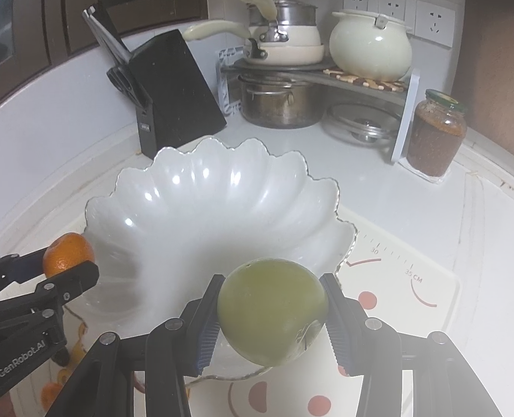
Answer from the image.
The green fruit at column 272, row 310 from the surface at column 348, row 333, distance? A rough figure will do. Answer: 3 cm
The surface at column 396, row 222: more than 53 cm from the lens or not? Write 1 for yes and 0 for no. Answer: 0
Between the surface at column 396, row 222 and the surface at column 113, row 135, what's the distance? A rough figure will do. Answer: 53 cm
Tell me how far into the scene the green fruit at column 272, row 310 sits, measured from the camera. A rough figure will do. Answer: 8 cm
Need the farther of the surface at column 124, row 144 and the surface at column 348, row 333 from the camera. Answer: the surface at column 124, row 144
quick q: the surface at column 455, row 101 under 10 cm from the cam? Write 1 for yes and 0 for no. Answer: 0
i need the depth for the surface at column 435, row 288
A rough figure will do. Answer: 19 cm
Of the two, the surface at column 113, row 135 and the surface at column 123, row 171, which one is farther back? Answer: the surface at column 113, row 135
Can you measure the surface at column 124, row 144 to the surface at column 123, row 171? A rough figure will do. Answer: 21 cm
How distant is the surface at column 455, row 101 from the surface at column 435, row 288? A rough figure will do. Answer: 33 cm
